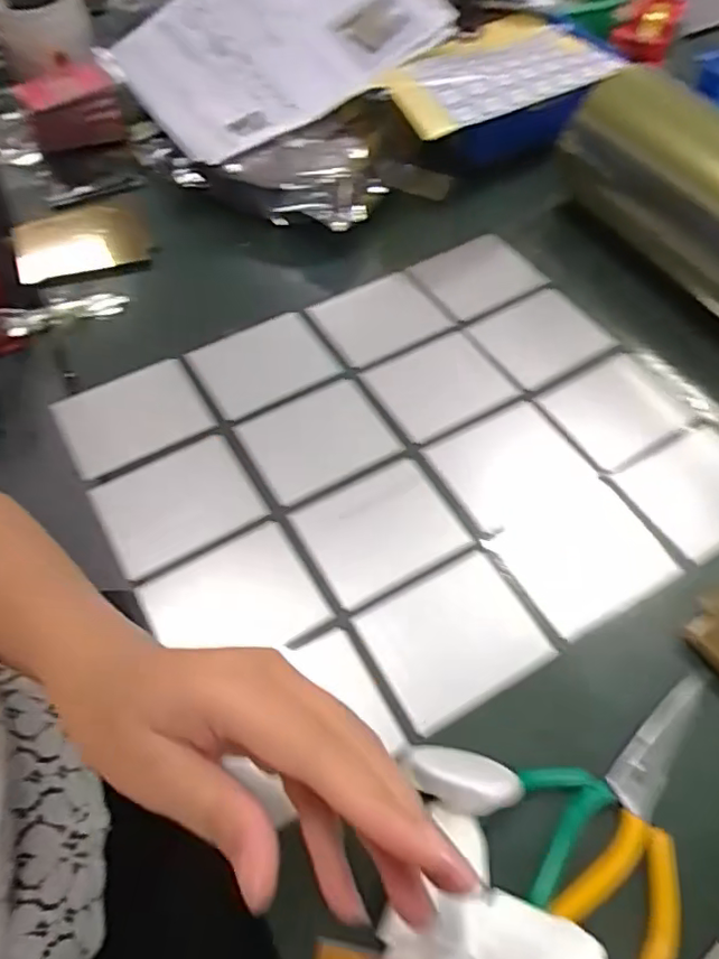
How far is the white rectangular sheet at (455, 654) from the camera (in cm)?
39.6
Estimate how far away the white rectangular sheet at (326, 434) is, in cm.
47.4
